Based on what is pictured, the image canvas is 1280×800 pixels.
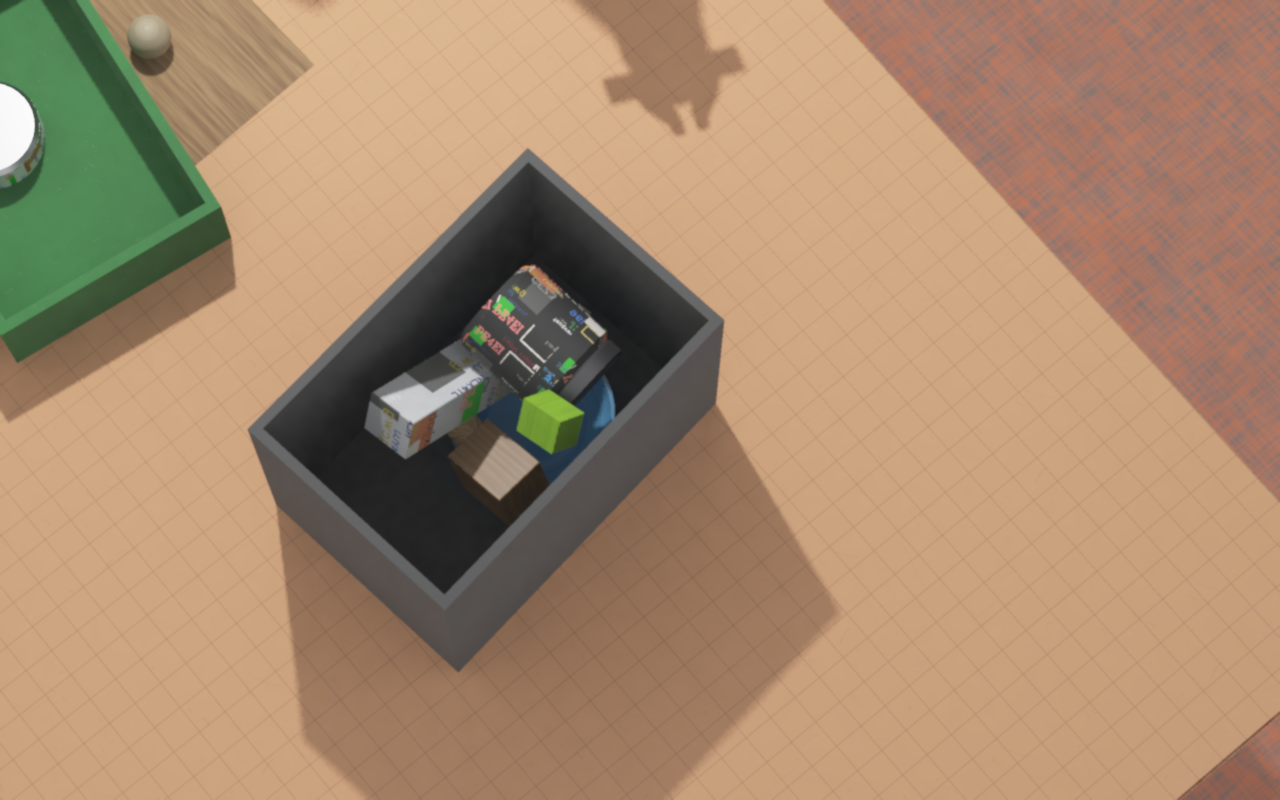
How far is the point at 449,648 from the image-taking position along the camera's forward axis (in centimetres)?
258.3

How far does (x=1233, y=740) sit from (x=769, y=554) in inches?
15.36

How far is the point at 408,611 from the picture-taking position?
259.4 cm

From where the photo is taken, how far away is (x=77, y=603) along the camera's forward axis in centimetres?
266.7

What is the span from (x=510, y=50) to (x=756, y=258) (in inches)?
10.68

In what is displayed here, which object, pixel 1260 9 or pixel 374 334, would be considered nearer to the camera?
pixel 374 334

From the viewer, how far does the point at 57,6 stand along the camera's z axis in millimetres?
2807

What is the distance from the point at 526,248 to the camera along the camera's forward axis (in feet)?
8.901

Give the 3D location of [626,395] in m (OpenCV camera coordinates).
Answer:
(-0.011, -0.004, 2.716)

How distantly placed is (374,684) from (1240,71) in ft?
4.952

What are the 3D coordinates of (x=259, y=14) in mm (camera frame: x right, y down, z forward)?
(-316, -320, 2809)

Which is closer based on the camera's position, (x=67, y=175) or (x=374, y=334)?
(x=374, y=334)

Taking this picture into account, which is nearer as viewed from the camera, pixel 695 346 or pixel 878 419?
pixel 695 346

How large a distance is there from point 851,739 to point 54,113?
829 millimetres

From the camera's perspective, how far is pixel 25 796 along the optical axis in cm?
262.4

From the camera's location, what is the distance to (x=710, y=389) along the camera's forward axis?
8.714 ft

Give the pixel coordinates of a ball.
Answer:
[149,36]

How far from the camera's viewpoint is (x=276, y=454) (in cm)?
247.5
